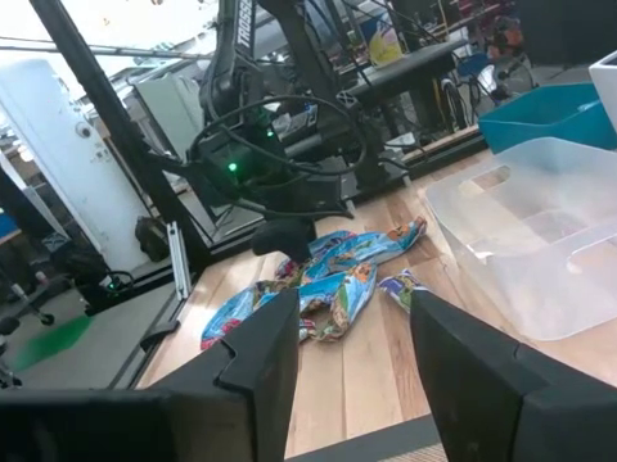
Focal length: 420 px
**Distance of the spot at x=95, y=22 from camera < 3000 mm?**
nope

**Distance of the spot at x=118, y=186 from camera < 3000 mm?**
nope

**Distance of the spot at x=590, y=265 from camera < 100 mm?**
nope

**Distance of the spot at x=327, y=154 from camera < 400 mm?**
nope

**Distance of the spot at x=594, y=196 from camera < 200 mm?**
nope

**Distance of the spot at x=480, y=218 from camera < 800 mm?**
yep

